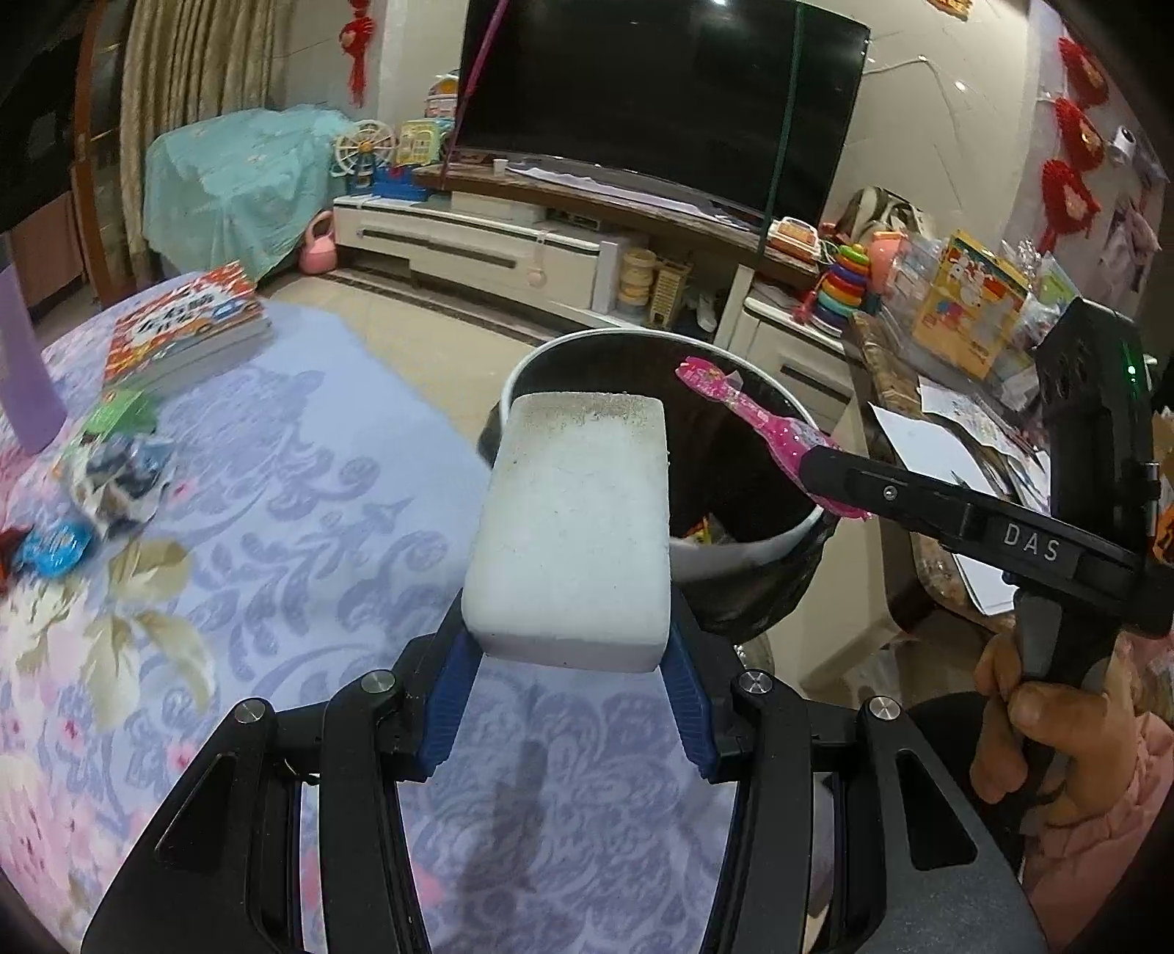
Question: Planning a pinch grasp on the white foam block located at (577,529): how wide is it?
Answer: 45 mm

Question: Compare the floral tablecloth located at (279,529) with the pink snack packet located at (790,444): which one is closer to the camera?
Answer: the pink snack packet

Question: Estimate the camera's range to the white foam block located at (577,529).
Answer: 104 mm

